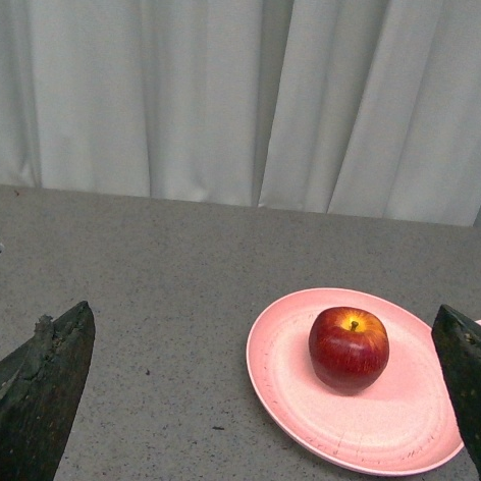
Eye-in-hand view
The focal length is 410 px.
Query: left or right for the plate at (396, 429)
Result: right
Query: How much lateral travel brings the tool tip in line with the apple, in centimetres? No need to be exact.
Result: right by 11
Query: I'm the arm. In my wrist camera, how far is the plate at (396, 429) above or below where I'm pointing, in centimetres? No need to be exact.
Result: down by 28
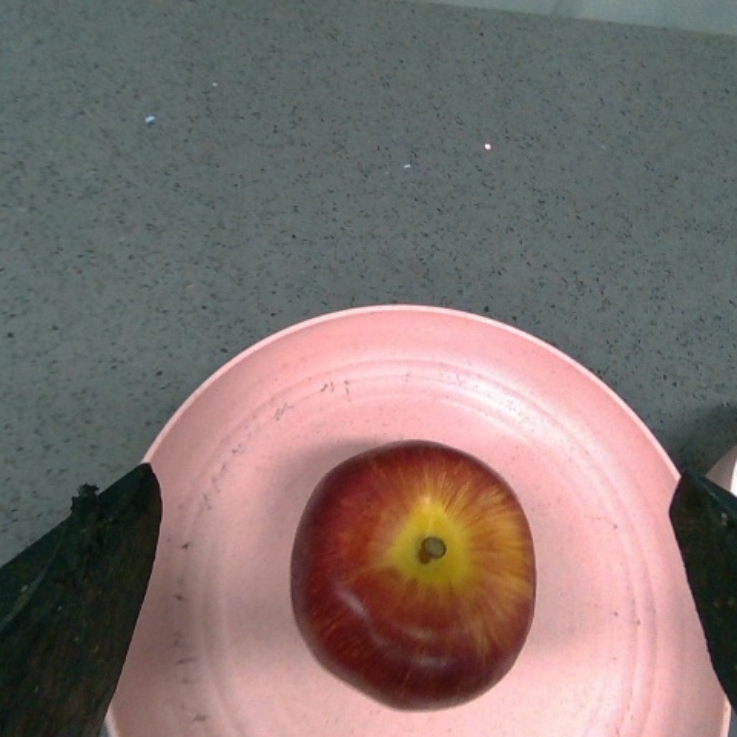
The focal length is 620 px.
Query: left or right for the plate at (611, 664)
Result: right
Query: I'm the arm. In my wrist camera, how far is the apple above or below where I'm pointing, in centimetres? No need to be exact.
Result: down by 6
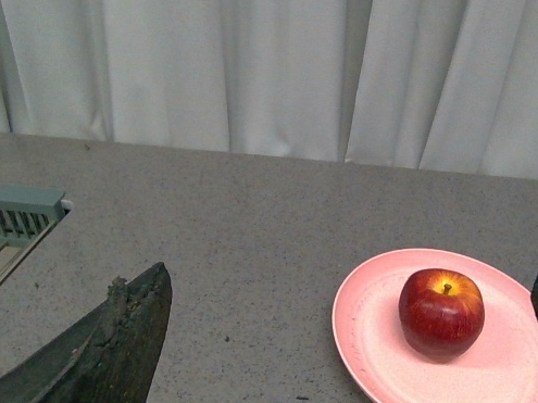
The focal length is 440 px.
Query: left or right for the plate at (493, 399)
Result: right
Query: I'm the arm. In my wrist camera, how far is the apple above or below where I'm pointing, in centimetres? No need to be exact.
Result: down by 20
